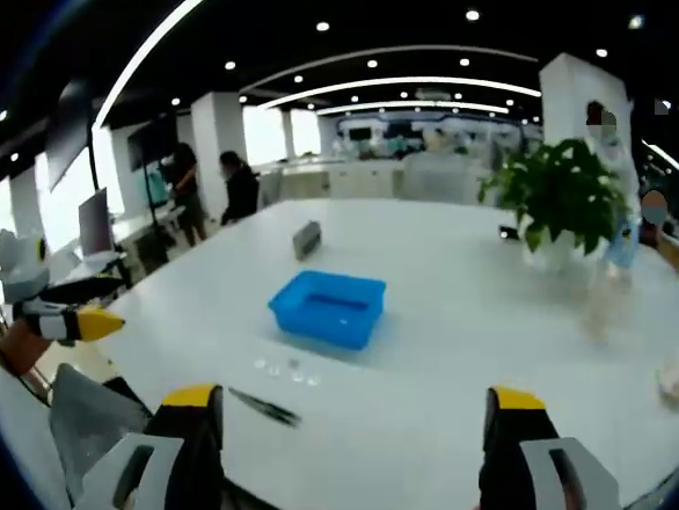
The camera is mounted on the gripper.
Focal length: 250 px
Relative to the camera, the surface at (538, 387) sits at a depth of 21.6 cm.
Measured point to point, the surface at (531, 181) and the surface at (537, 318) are 28.7 cm apart.
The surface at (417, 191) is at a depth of 167.9 cm.
